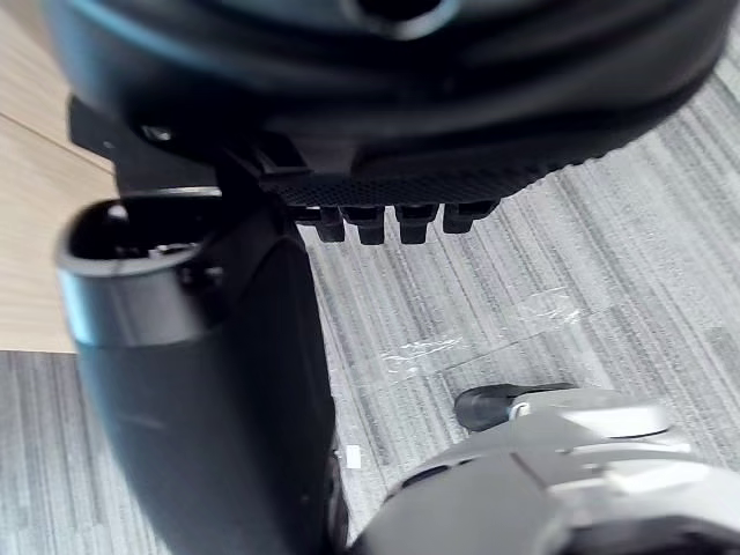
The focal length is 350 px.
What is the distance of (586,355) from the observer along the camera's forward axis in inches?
20.89

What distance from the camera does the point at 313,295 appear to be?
0.239ft

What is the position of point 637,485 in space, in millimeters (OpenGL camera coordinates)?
(57, -45, -76)

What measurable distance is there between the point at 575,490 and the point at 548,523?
1.5 cm

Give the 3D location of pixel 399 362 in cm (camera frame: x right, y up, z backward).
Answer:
(3.9, -14.1, -60.6)

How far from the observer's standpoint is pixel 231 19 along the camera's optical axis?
3.7 centimetres

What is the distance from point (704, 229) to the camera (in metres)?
0.516

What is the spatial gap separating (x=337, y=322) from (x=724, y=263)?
612mm

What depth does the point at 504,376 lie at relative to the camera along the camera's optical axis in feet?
1.827

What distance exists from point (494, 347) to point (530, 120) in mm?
559

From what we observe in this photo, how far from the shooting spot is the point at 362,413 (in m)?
0.608

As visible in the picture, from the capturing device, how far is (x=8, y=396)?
33.11 inches

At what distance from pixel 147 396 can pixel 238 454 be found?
15 mm

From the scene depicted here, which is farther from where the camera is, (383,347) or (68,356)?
(68,356)

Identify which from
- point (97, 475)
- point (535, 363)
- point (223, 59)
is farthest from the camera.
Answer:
point (97, 475)

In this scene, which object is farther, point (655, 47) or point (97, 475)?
point (97, 475)

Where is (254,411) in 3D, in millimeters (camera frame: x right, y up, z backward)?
(-17, -18, -49)

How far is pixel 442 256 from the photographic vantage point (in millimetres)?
620

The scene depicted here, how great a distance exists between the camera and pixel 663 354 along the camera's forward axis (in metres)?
0.504

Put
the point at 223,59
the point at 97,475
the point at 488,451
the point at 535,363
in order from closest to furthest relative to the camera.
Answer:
1. the point at 223,59
2. the point at 488,451
3. the point at 535,363
4. the point at 97,475

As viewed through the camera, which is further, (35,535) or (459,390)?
(35,535)

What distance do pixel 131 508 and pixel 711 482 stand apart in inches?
36.61

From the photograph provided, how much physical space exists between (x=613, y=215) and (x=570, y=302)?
0.156m
